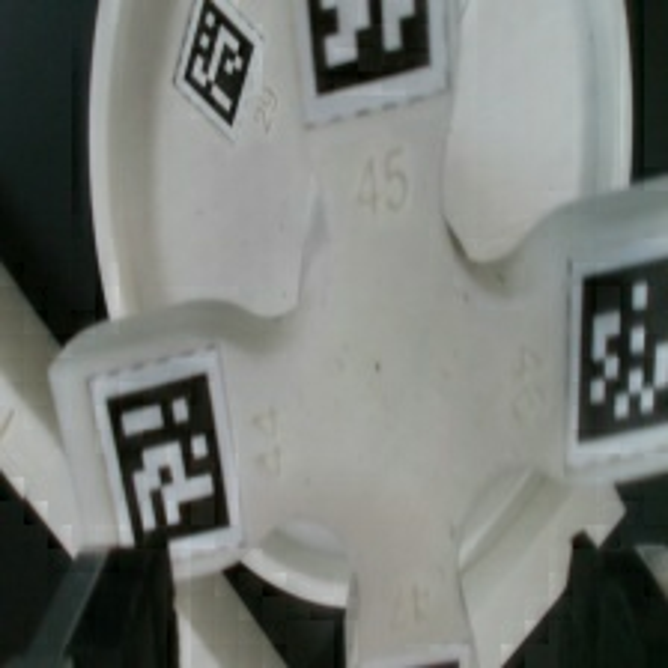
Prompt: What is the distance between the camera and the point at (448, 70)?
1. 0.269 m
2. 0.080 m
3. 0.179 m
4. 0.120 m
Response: 2.

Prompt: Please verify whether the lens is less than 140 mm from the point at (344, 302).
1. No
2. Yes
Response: 2.

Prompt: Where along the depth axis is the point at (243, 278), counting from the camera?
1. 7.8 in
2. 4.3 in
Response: 1.

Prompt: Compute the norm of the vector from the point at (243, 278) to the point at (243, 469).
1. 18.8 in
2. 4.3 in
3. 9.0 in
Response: 2.

